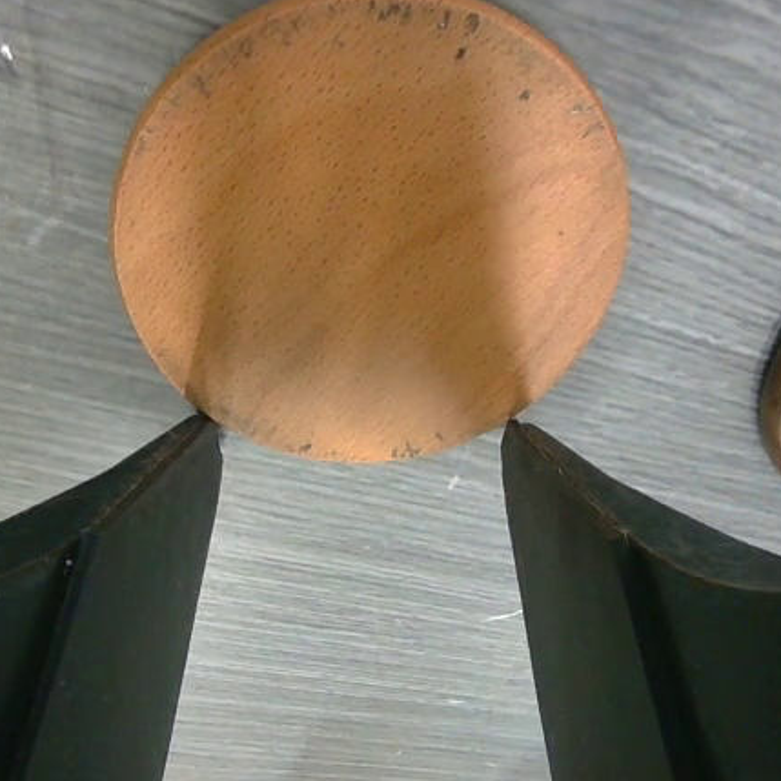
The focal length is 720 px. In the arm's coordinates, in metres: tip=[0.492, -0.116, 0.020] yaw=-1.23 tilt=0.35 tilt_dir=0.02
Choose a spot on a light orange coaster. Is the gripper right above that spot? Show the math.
Light orange coaster: pixel (372, 208)
Where the gripper would land: (359, 428)
Gap right in the picture: about 0.002 m
Gap up in the picture: about 0.052 m
Picture right, in the arm's axes = (cos(yaw), sin(yaw)) = (cos(-1.23), sin(-1.23)) = (0.334, -0.942)
Picture up, in the arm's axes = (-sin(yaw), cos(yaw)) = (0.942, 0.334)
Move = gap right * picture right + gap up * picture up = 0.002 * (0.334, -0.942) + 0.052 * (0.942, 0.334) = (0.050, 0.015) m
New position = tip + move = (0.492, -0.116) + (0.050, 0.015) = (0.542, -0.101) m
Length of the move = sqrt(0.050^2 + 0.015^2) = 0.052 m
Lined up (within 0.02 m)? 0.052 >= 0.02, so no
